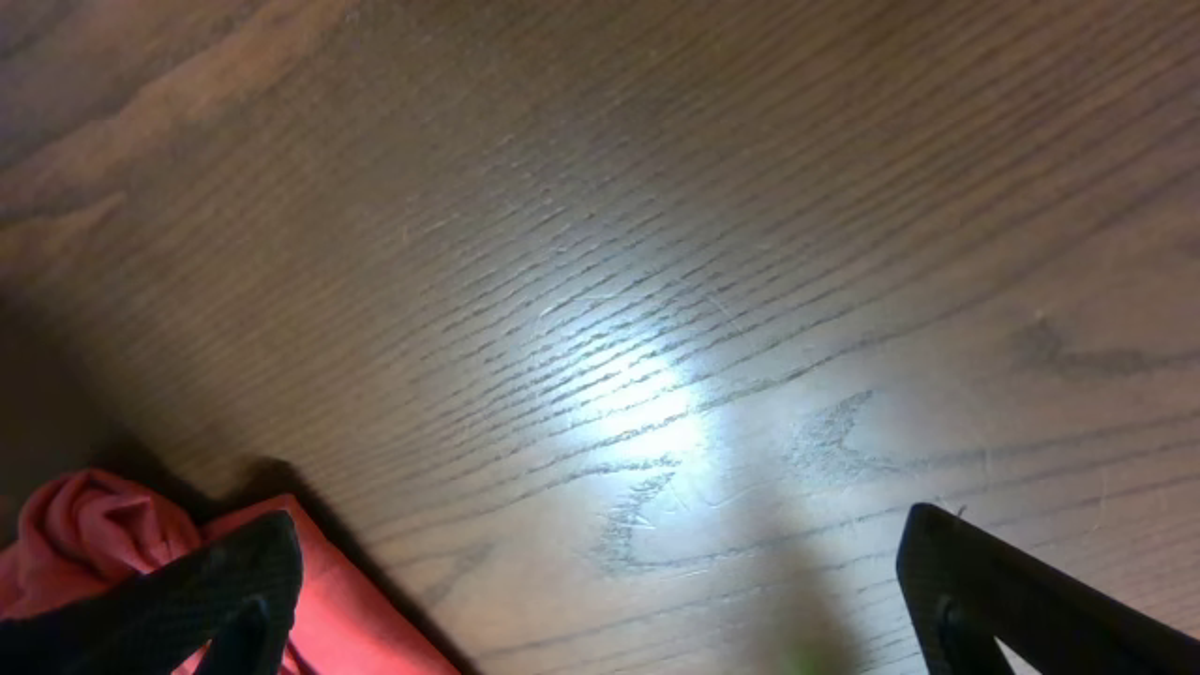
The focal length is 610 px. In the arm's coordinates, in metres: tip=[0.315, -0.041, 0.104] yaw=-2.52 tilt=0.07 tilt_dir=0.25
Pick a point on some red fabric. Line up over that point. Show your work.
Red fabric: pixel (102, 533)
Spot straight below the gripper: (619, 301)
Error right in the picture ≈ -0.195 m
Error up in the picture ≈ -0.092 m
Picture right, in the arm's axes = (cos(yaw), sin(yaw)) = (cos(-2.52), sin(-2.52)) = (-0.813, -0.582)
Picture up, in the arm's axes = (-sin(yaw), cos(yaw)) = (0.582, -0.813)
Move = error right × picture right + error up × picture up = -0.195 × (-0.813, -0.582) + (-0.092) × (0.582, -0.813) = (0.105, 0.188) m
Target = tip + move = (0.315, -0.041) + (0.105, 0.188) = (0.420, 0.147) m
Length of the move = √(0.105² + 0.188²) = 0.215 m
Lined up before moving (within 0.02 m)? 0.215 ≥ 0.02, so no
